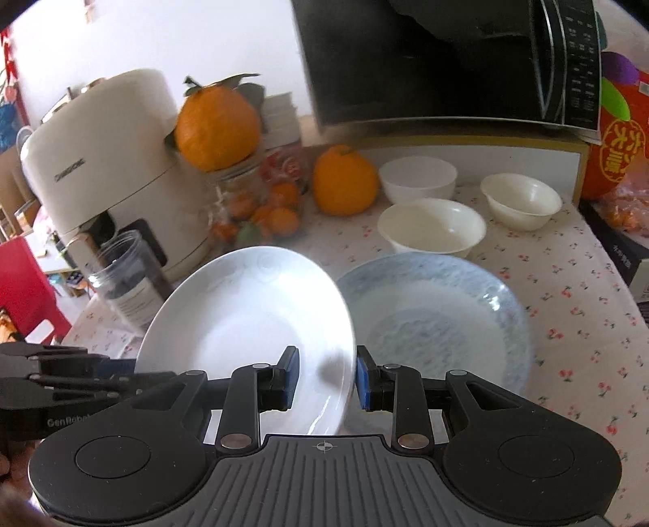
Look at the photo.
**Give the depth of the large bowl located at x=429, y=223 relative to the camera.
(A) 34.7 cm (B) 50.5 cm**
A

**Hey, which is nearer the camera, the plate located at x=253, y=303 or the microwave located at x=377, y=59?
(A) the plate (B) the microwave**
A

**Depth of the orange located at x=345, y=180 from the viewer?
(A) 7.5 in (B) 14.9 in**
B

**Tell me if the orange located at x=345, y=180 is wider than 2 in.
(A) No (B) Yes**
B

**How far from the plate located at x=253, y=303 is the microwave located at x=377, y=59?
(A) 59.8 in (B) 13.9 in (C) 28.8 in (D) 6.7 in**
B

